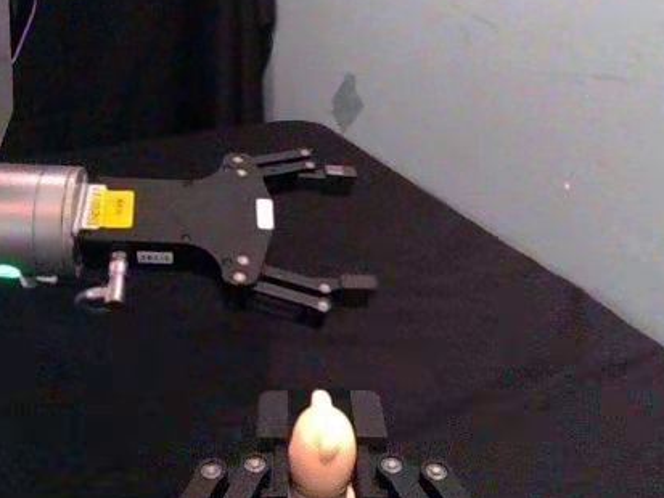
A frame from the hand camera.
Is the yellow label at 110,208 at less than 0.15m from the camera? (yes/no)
no
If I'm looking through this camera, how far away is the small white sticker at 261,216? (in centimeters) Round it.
32cm
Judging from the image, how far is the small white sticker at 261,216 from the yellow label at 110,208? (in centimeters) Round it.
8cm
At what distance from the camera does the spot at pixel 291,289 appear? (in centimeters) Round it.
31cm
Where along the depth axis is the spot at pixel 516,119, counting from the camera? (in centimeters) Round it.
55cm
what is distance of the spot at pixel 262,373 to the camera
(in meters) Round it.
0.42m
